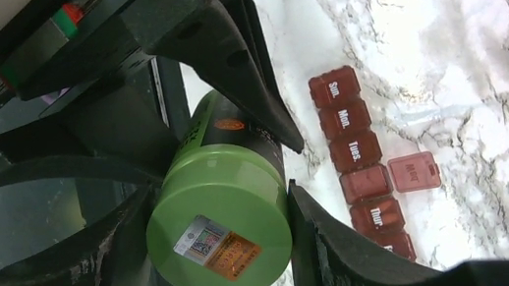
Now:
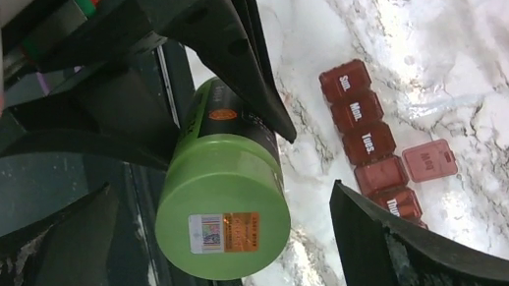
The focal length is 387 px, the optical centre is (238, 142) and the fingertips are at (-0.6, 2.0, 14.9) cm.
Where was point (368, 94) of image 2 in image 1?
[357, 102]
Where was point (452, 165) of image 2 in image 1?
[436, 178]
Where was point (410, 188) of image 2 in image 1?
[394, 197]
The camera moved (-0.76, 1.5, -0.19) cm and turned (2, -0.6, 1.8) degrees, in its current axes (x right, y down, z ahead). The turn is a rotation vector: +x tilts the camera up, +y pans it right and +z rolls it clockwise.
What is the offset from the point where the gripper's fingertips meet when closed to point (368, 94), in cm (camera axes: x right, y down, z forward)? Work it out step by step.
Match in image 1: (357, 102)
Lens distortion: small
Without the rotation = (357, 102) rotated by (-2, 0.6, -1.8) degrees = (360, 112)
Parallax in y = 112 - 94 = 18 px
Pixels from centre = 112 - 142 = -30 px
Depth = (focal length * move down - pixels from centre * move ahead) / parallax = (387 * 1.5 - (-30) * (-0.19)) / 18 = (580.5 - 5.7) / 18 = 574.8 / 18 = 31.9 cm
Right of the camera = (x - centre x) * depth / focal length = (368 - 238) * 31.9 / 387 = 10.7 cm
Down from the camera = (y - centre y) * depth / focal length = (94 - 142) * 31.9 / 387 = -4.0 cm
From the fingertips = (right, down, depth) - fingertips = (10.7, -4.0, 31.9) - (-0.6, 2.0, 14.9) = (11.3, -6.0, 17.0) cm
Would closing now pinch that exact spot? no
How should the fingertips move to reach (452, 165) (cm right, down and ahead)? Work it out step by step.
Match in image 1: (436, 178)
Lens distortion: small
Without the rotation = (436, 178) rotated by (-2, 0.6, -1.8) degrees = (443, 186)
Parallax in y = 186 - 165 = 21 px
Pixels from centre = 186 - 142 = 44 px
Depth = (focal length * move down - pixels from centre * move ahead) / parallax = (387 * 1.5 - 44 * (-0.19)) / 21 = (580.5 - (-8.36)) / 21 = 588.86 / 21 = 28.0 cm
Right of the camera = (x - centre x) * depth / focal length = (452 - 238) * 28.0 / 387 = 15.5 cm
Down from the camera = (y - centre y) * depth / focal length = (165 - 142) * 28.0 / 387 = 1.7 cm
From the fingertips = (right, down, depth) - fingertips = (15.5, 1.7, 28.0) - (-0.6, 2.0, 14.9) = (16.1, -0.3, 13.1) cm
Would closing now pinch that exact spot? no
